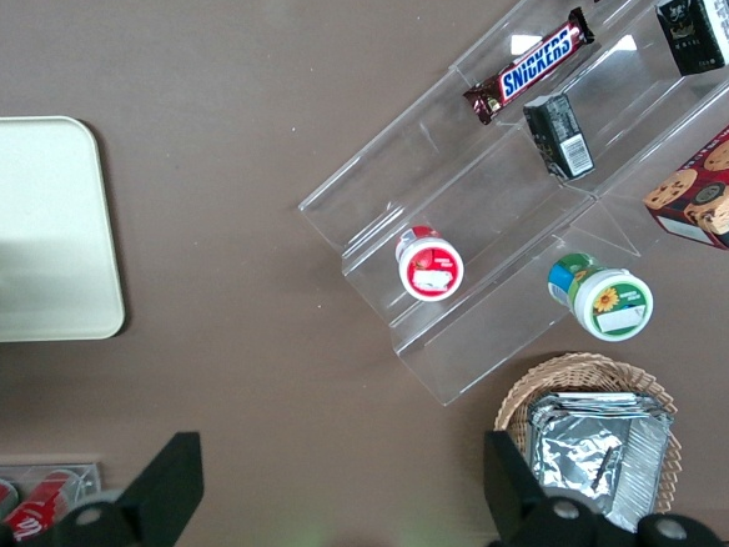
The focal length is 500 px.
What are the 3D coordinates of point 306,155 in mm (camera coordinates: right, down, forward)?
(-64, -130, 544)

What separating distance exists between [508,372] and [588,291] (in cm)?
29.7

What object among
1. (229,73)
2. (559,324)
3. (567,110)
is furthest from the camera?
(559,324)

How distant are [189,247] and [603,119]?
482 millimetres

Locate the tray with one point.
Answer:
(31, 230)

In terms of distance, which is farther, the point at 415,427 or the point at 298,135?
the point at 415,427

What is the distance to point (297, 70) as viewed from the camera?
0.519 metres

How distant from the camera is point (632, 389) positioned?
588mm

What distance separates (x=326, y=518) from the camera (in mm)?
676

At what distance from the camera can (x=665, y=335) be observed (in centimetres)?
60.4

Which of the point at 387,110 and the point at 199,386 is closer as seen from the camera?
the point at 387,110

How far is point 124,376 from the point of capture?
2.034 feet

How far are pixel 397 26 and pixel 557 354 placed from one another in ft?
1.401

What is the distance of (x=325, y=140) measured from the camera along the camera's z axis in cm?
53.9

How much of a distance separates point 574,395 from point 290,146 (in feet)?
1.426

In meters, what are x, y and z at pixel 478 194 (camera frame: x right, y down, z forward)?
(0.130, -0.090, 0.558)

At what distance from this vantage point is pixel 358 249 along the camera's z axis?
0.560 meters

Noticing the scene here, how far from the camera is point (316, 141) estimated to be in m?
0.540
